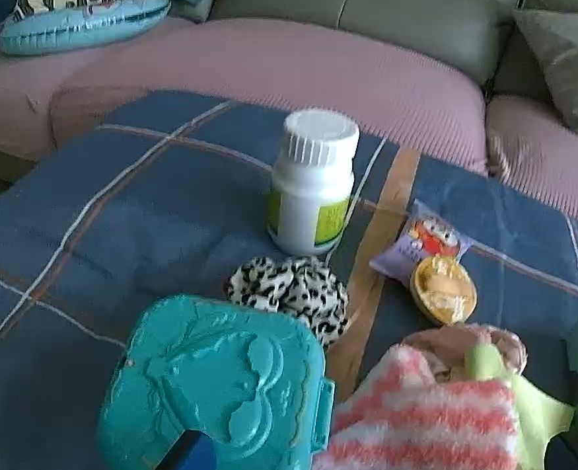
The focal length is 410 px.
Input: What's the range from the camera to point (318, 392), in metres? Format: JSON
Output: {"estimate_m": 0.142}
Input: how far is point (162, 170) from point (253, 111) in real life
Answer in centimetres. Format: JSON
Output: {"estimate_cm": 17.1}
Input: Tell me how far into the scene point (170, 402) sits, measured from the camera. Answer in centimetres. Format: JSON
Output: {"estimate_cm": 12.9}
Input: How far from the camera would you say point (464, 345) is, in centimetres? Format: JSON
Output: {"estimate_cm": 20.7}
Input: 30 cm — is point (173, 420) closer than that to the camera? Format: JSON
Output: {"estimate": true}
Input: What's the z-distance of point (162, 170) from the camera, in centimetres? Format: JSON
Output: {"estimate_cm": 35.9}
